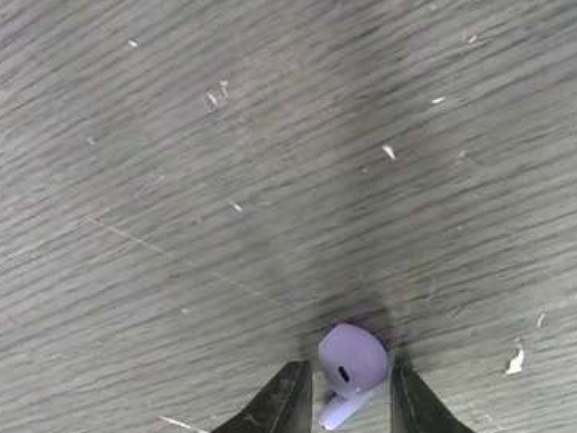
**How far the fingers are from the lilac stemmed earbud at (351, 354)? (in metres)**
0.011 metres.

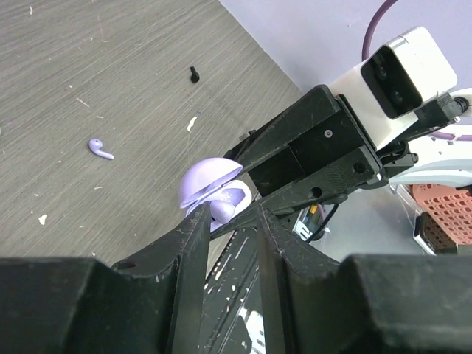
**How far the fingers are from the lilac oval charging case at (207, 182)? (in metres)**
0.027 metres.

